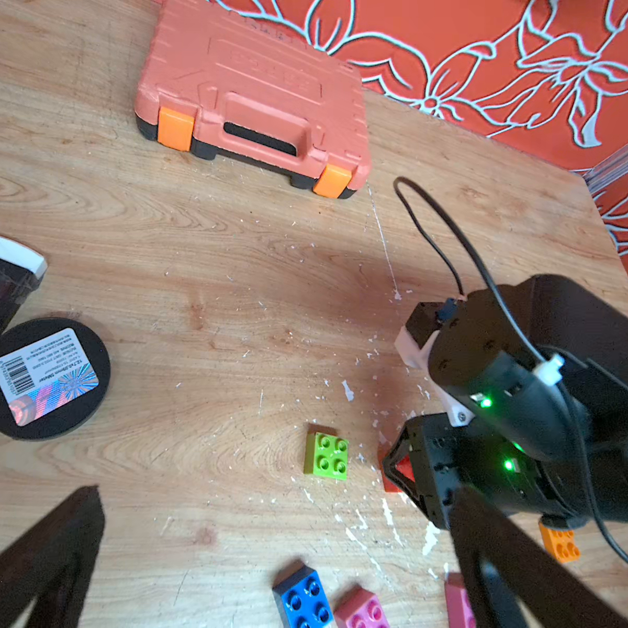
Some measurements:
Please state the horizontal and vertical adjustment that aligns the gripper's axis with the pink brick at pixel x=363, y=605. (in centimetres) right 6.8 cm; down 21.8 cm
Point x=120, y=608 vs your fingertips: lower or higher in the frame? lower
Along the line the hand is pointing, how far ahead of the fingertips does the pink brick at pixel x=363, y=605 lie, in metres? 0.077 m
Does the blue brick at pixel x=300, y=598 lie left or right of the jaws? right
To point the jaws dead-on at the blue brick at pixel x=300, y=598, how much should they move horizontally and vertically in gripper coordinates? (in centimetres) right 2.0 cm; down 19.7 cm
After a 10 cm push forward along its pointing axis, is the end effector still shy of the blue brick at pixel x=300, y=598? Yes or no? no
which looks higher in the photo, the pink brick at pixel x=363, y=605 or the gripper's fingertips the gripper's fingertips
